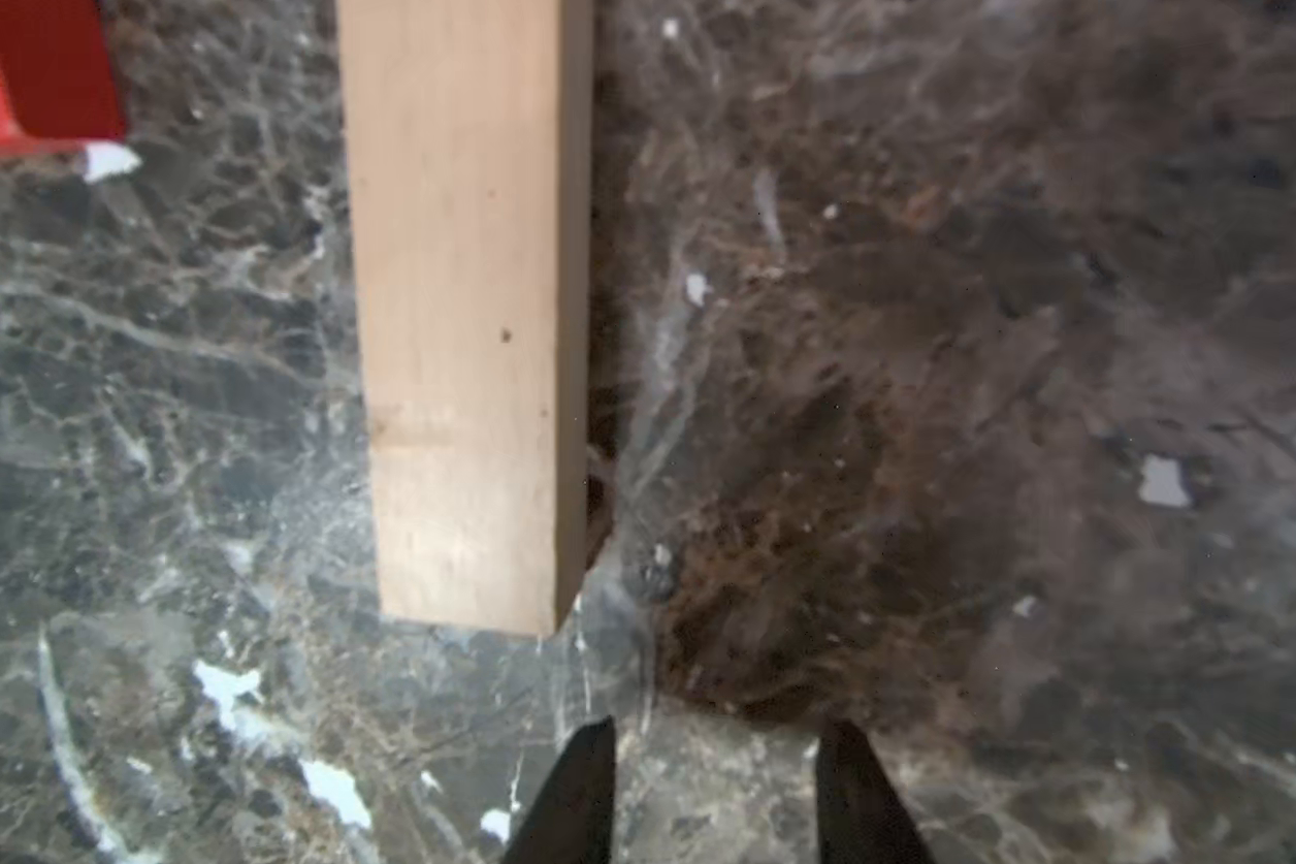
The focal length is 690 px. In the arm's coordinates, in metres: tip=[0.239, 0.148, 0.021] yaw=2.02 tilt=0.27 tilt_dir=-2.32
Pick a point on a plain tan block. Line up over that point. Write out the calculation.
Plain tan block: pixel (466, 35)
Going straight down, the gripper lands at: (720, 692)
Error right in the image ≈ -0.026 m
Error up in the image ≈ 0.085 m
Image right, in the arm's axes = (cos(yaw), sin(yaw)) = (cos(2.02), sin(2.02)) = (-0.434, 0.901)
Image up, in the arm's axes = (-sin(yaw), cos(yaw)) = (-0.901, -0.434)
Move = error right · image right + error up · image up = -0.026 · (-0.434, 0.901) + 0.085 · (-0.901, -0.434) = (-0.065, -0.060) m
Target = tip + move = (0.239, 0.148) + (-0.065, -0.060) = (0.174, 0.088) m
Length of the move = √((-0.065)² + (-0.060)²) = 0.088 m
Lined up already (within 0.02 m)? 0.088 ≥ 0.02, so no
